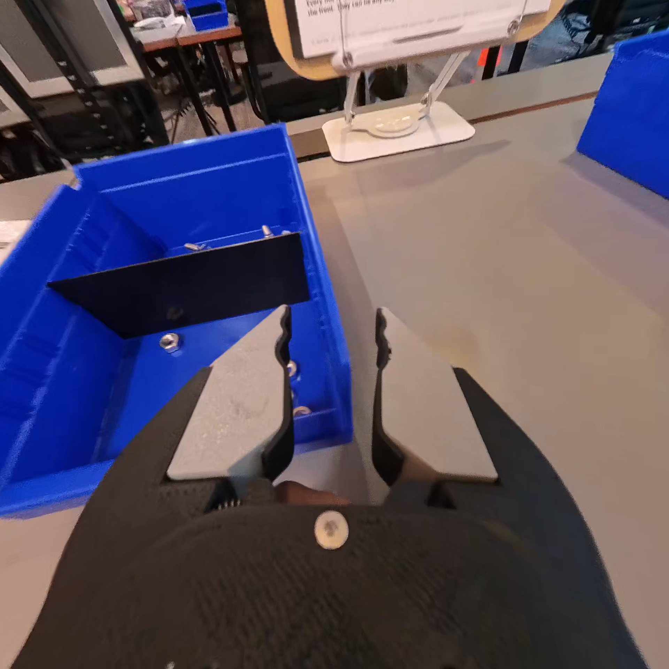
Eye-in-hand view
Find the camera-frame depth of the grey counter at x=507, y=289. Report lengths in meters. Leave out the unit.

0.261

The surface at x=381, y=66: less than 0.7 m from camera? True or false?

true

